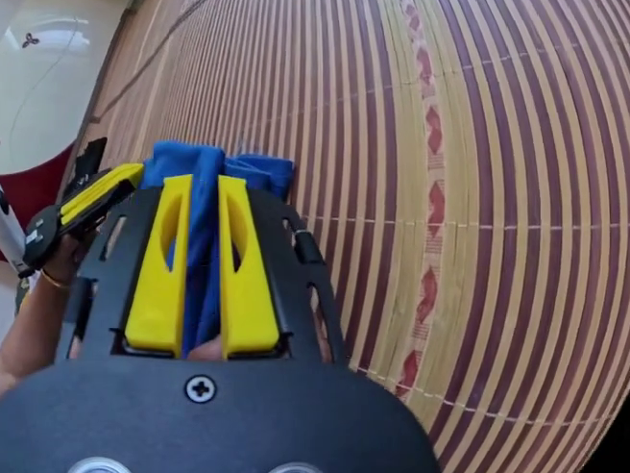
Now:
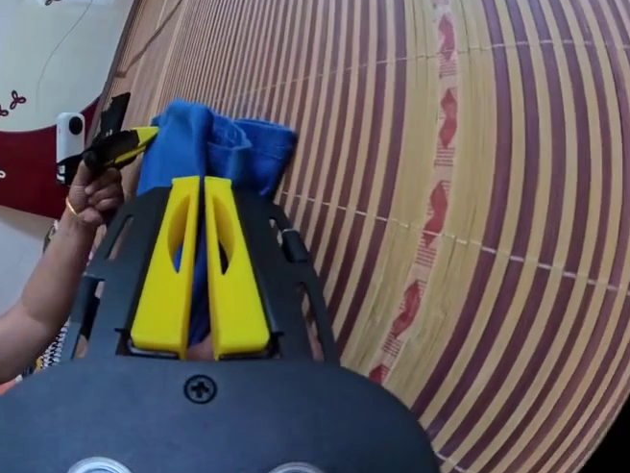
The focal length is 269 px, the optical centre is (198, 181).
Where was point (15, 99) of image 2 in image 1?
out of view
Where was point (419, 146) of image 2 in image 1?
[412, 156]
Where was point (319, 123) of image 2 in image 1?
[318, 150]
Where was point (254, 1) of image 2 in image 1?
[241, 44]
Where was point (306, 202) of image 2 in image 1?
[315, 220]
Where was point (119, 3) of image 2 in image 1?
[92, 51]
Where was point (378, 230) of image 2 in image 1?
[388, 232]
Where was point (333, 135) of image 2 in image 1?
[333, 158]
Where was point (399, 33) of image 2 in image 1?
[384, 66]
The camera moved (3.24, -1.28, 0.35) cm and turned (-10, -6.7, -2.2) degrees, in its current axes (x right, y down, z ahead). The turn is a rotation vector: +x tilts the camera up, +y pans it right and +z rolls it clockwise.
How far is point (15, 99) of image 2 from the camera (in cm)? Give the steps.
Match in image 1: out of view, so can't triangulate
Depth ≈ 120.7 cm
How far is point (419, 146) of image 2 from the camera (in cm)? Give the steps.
Match in image 1: (412, 156)
Lens distortion: too large to triangulate
Depth ≈ 10.5 cm
